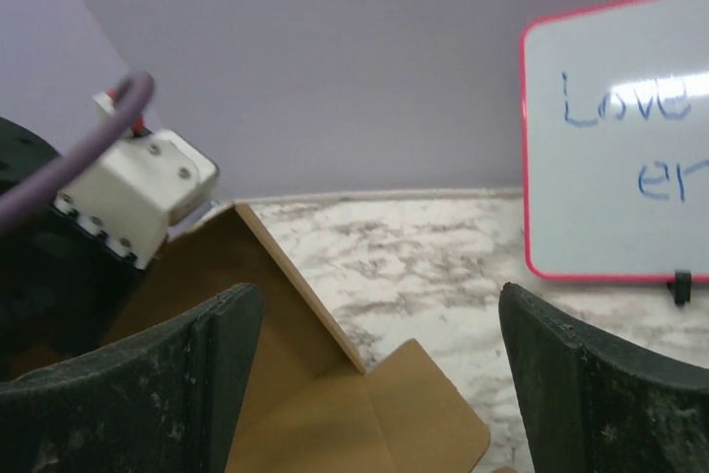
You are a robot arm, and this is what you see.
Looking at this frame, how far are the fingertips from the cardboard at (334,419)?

Roughly 30.2 centimetres.

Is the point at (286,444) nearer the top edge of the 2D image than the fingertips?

No.

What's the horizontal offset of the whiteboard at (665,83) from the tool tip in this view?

28.5 centimetres to the right, roughly.

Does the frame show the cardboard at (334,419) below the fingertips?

Yes.

